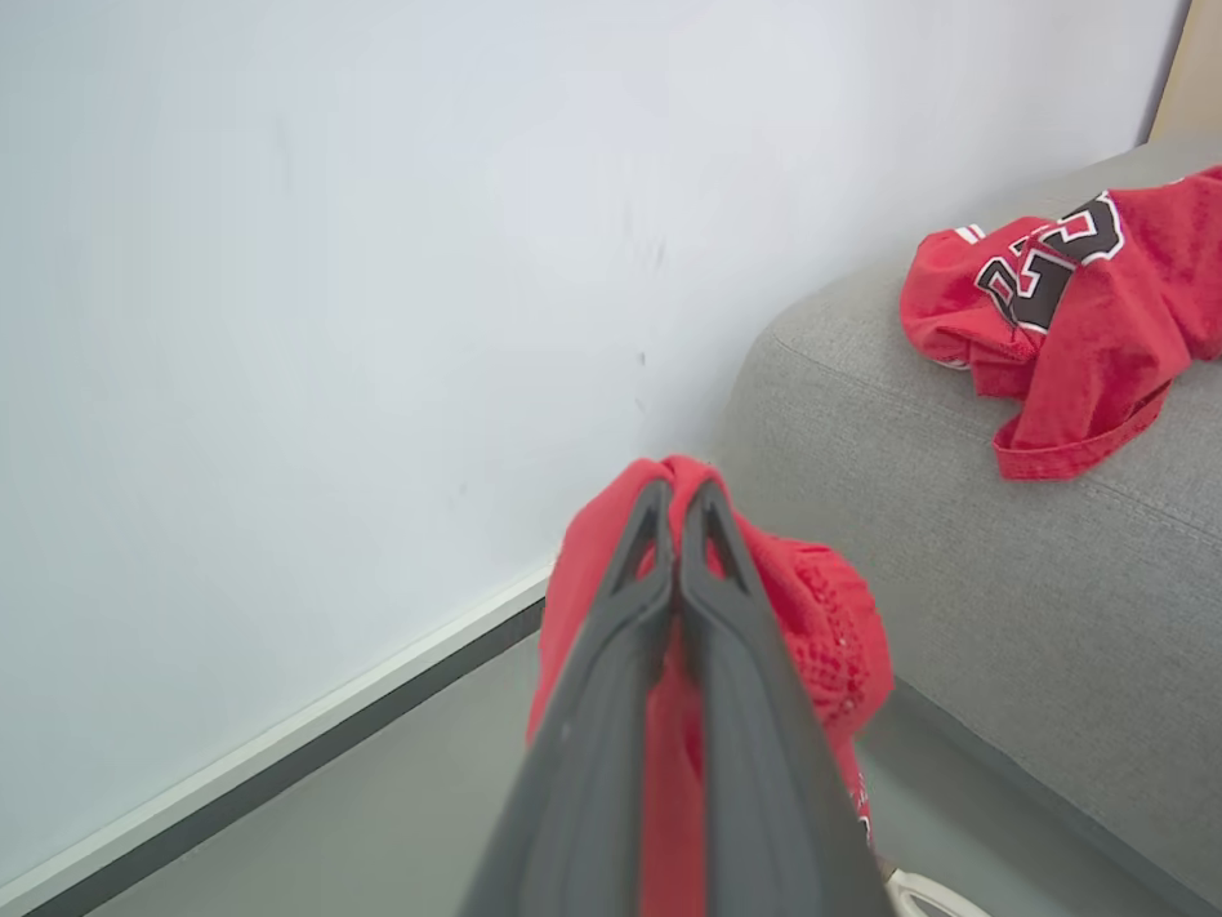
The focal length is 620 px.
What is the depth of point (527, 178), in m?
0.446
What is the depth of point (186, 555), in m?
0.397
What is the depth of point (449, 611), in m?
0.570
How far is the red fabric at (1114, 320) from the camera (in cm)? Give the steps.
Physical span ≈ 13.1 cm
Endpoints: (1086, 204), (1141, 431)
Span in the image = √((1141 - 1086)² + (431 - 204)²) = 234 px
Depth = focal length × physical span / span in the image = 620 × 13.1 / 234 = 34.7 cm
